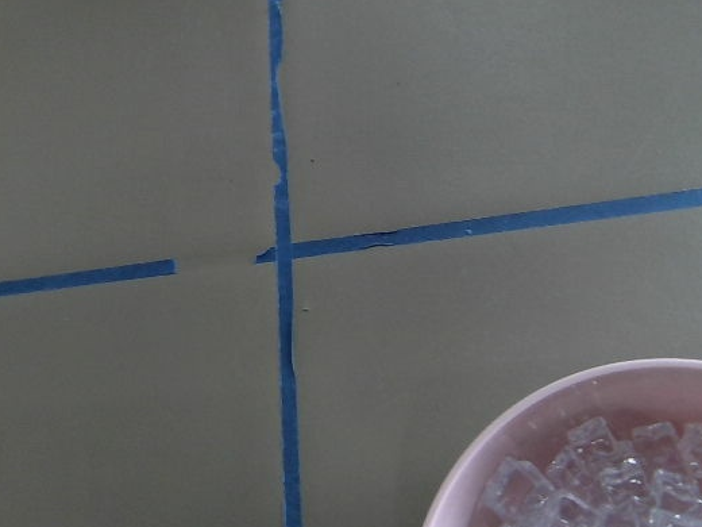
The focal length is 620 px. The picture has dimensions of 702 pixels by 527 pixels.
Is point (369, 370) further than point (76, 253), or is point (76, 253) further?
point (76, 253)

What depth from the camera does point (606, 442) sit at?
11.28 inches

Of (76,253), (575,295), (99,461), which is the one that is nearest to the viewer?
(575,295)

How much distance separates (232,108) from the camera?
0.425 m

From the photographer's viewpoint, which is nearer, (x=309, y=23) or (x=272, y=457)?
(x=272, y=457)

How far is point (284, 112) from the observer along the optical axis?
1.361 ft

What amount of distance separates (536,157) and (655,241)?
0.271 ft

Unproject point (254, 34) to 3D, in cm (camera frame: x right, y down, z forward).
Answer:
(-6.7, -15.9, 43.6)

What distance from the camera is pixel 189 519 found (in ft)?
1.189

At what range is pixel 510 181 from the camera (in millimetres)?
369

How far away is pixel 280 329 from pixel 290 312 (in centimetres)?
1.2

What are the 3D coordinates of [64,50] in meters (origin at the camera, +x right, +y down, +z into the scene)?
(-0.212, -0.157, 0.469)

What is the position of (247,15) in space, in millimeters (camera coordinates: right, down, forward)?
(-72, -174, 441)

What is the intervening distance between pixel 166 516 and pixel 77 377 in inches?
4.14

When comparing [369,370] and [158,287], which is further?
[158,287]

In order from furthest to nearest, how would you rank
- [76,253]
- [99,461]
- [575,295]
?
[76,253] → [99,461] → [575,295]

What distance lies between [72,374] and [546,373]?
290 mm

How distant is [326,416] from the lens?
1.177 ft

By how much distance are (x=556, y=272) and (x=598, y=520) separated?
0.133 metres

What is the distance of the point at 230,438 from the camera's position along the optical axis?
14.51 inches

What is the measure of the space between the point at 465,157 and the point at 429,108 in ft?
0.133

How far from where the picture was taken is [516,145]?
373 mm

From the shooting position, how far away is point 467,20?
1.315ft
